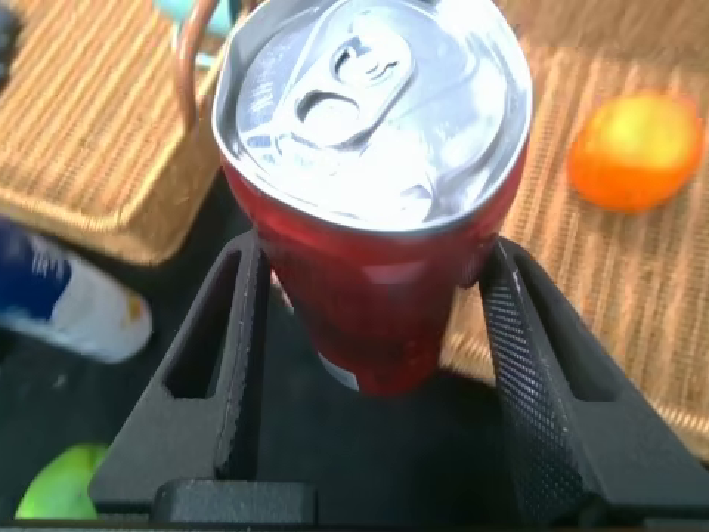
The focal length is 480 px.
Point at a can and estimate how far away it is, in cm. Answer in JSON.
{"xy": [372, 104], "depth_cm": 9.7}
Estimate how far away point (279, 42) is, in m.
0.108
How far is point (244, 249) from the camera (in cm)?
12.9
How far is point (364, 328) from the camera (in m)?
0.132
